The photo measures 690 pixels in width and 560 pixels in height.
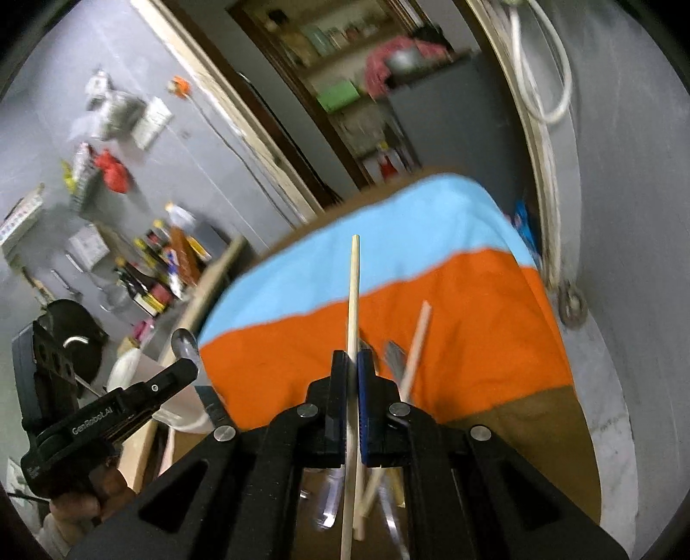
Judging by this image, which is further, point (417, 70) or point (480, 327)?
point (417, 70)

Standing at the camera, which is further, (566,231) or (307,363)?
(566,231)

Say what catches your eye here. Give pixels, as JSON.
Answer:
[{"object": "wooden chopstick", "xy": [355, 280]}]

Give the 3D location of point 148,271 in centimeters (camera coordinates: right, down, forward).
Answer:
(-73.6, -7.0, 78.3)

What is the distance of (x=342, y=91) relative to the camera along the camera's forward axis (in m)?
1.35

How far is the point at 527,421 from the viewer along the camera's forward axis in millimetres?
122

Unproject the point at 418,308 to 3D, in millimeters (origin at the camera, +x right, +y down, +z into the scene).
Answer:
(64, 16, 236)

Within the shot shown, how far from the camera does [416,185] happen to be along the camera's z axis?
34.3cm

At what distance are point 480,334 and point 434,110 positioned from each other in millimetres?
943

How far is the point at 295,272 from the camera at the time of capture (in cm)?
38.3

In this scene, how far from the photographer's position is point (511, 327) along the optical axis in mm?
174

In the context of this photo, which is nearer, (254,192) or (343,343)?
(343,343)

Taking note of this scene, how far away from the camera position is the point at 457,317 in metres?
0.21

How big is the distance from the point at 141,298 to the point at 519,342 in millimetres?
1043

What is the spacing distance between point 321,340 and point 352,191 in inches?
73.41

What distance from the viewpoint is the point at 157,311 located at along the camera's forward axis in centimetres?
78.1

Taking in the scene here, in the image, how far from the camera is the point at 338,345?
256 mm

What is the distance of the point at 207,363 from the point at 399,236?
0.33m
